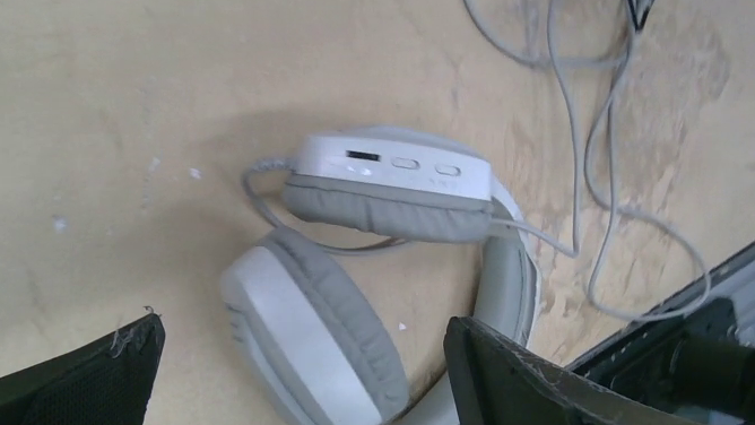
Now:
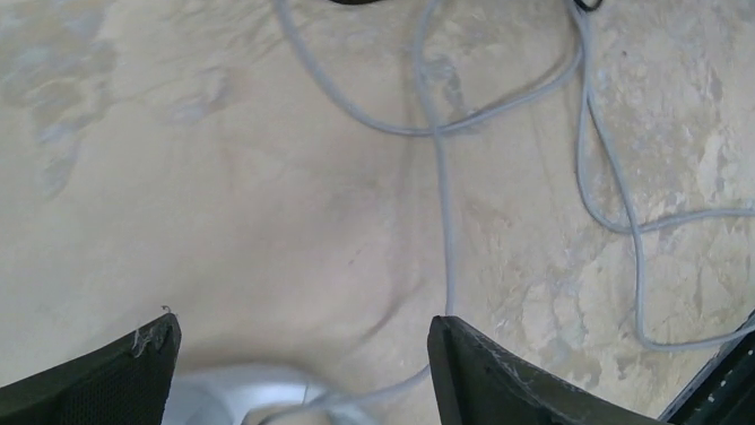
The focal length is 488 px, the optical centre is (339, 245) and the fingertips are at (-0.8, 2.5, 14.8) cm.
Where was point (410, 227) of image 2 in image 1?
[469, 116]
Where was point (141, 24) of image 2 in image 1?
out of view
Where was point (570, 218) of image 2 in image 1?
[572, 174]
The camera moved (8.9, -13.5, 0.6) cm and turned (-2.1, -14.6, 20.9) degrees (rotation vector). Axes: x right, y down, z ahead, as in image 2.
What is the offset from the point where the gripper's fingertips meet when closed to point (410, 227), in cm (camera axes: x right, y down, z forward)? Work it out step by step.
Same point in image 1: (469, 116)
Lens distortion: small
Corrected for the turn = (469, 116) rotated by (2.1, 14.6, -20.9) degrees = (548, 18)
Disparity in y = 18 - 227 = -209 px
Pixels from centre = 18 - 245 = -227 px
Depth = (focal length * move down - pixels from centre * move ahead) / disparity = (488 * (-13.5) - (-227) * 0.6) / (-209) = (-6588 - (-136.2)) / (-209) = -6451.8 / (-209) = 30.9 cm
Right of the camera = (x - centre x) * depth / focal length = (410 - 339) * 30.9 / 488 = 4.5 cm
Down from the camera = (y - centre y) * depth / focal length = (227 - 245) * 30.9 / 488 = -1.1 cm
Offset = (right, down, depth) - fingertips = (4.5, -1.1, 30.9) - (-0.8, 2.5, 14.8) = (5.3, -3.6, 16.1) cm
Between the fingers? no
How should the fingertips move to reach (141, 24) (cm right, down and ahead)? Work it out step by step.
Same point in image 1: out of view, so can't triangulate
Depth by eye ~ 28.0 cm
Right of the camera ~ -11.5 cm
Down from the camera ~ -12.8 cm
Offset = (right, down, depth) - fingertips = (-11.5, -12.8, 28.0) - (-0.8, 2.5, 14.8) = (-10.7, -15.3, 13.2) cm
Between the fingers? no
